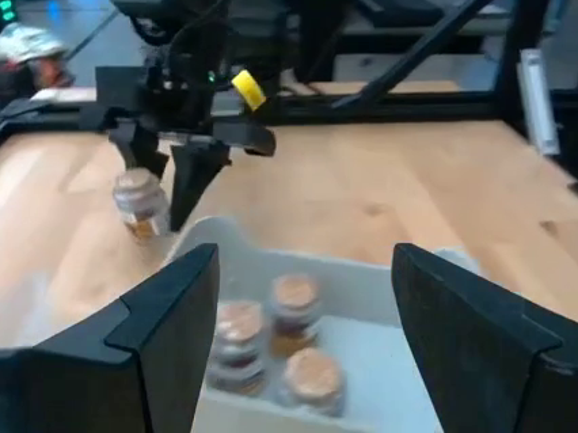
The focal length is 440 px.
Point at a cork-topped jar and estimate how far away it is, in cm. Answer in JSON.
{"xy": [235, 371], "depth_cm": 26.0}
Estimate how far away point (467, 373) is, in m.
0.07
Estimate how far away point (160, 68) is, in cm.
33.2
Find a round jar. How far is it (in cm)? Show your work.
Position in the image: (139, 193)
Edges: (127, 170), (157, 235)
Apparent span = √((157 − 127)² + (235 − 170)²) = 72 px
Physical span ≈ 6.5 cm
Depth = focal length × physical span / apparent span = 440 × 6.5 / 72 = 39.7 cm
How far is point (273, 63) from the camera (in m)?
0.58
